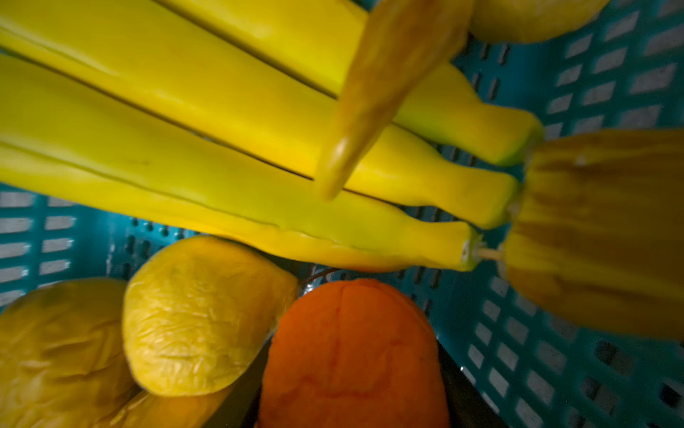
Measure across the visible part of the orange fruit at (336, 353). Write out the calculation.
True span: about 4.9 cm
Edge pixels: (269, 353), (438, 353)
Span in the image = 438 - 269 = 169 px
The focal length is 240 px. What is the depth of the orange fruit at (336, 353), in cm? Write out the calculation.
Distance = focal length * true span / span in the image = 240 * 4.9 / 169 = 7.0 cm
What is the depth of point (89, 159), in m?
0.066
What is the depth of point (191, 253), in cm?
8.6
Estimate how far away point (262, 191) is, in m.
0.080
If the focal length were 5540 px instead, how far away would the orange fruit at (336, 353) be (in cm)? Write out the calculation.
Distance = focal length * true span / span in the image = 5540 * 4.9 / 169 = 160.6 cm
